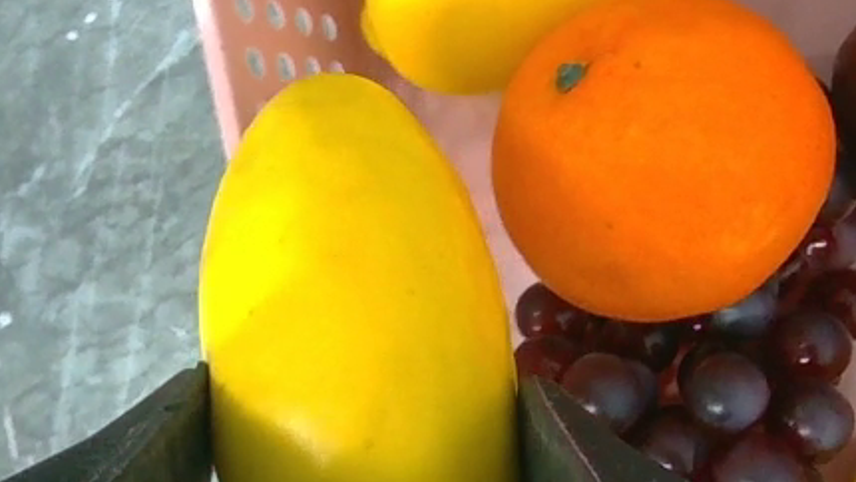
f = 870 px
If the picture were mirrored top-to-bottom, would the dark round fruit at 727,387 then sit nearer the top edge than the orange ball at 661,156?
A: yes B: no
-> A
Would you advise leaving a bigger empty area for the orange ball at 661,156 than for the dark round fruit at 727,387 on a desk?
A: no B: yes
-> B
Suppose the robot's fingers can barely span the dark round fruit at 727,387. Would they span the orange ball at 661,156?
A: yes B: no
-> B
